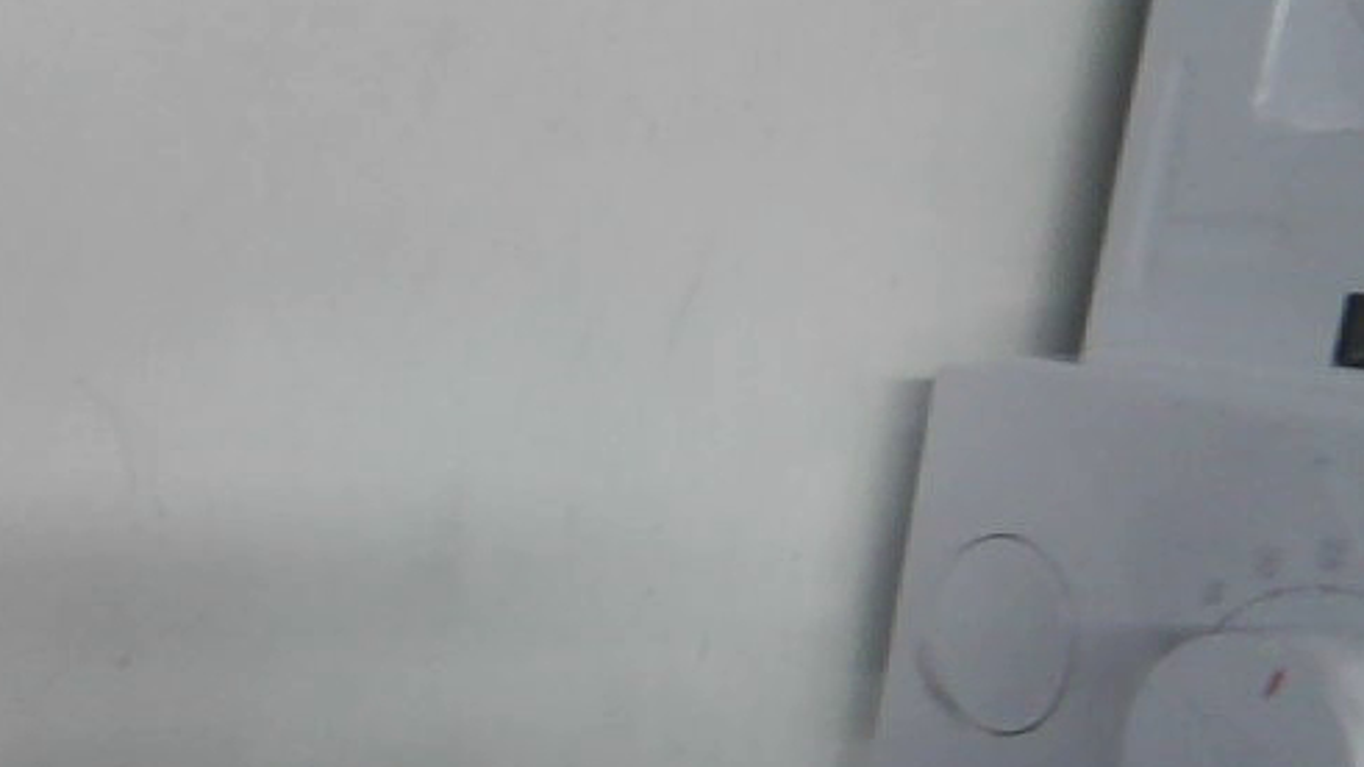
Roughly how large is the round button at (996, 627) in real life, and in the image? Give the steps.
Actual size ≈ 3.6 cm
Endpoints: (986, 731), (1005, 535)
Size in the image = √((1005 − 986)² + (731 − 535)²) = 197 px
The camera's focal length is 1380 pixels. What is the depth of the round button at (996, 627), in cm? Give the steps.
Depth = focal length × actual size / size in the image = 1380 × 3.6 / 197 = 25.2 cm
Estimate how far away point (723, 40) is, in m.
0.252
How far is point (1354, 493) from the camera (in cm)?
19.2
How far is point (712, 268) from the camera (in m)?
0.263
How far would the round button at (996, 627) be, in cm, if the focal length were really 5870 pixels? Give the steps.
Depth = focal length × actual size / size in the image = 5870 × 3.6 / 197 = 107.3 cm
